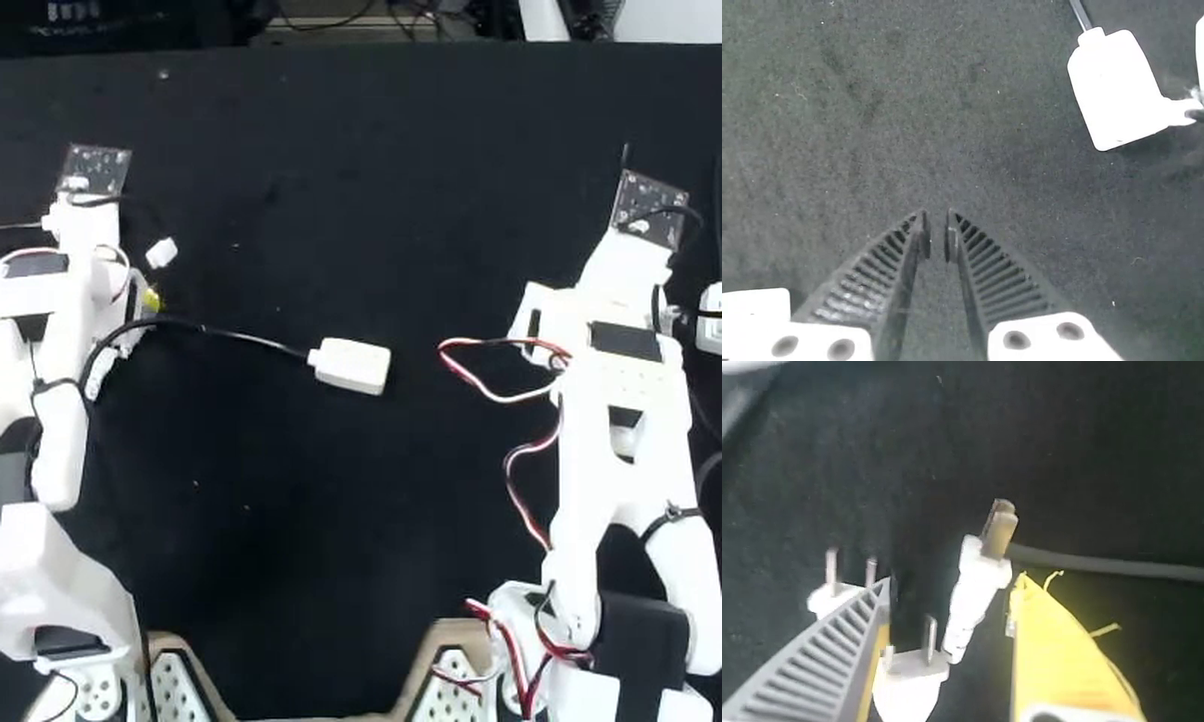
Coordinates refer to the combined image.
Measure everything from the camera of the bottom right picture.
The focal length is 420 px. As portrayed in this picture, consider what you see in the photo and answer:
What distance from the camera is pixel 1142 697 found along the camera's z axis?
13.9 cm

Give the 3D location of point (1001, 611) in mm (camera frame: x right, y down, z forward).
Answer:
(12, 22, 136)

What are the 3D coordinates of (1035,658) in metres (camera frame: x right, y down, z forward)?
(0.016, 0.026, 0.094)

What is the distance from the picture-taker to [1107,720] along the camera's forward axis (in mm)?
77

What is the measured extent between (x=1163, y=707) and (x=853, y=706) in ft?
0.334

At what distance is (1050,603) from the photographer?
0.370 ft

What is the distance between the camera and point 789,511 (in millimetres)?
133

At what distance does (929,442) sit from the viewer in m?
0.131

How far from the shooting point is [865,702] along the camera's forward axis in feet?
0.320

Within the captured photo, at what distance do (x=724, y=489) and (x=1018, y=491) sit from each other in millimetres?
95

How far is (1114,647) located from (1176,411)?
74 mm

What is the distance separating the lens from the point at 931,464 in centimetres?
13.2

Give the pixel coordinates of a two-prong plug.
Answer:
(910, 672)

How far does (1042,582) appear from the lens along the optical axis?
0.135 meters

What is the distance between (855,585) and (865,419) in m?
0.053
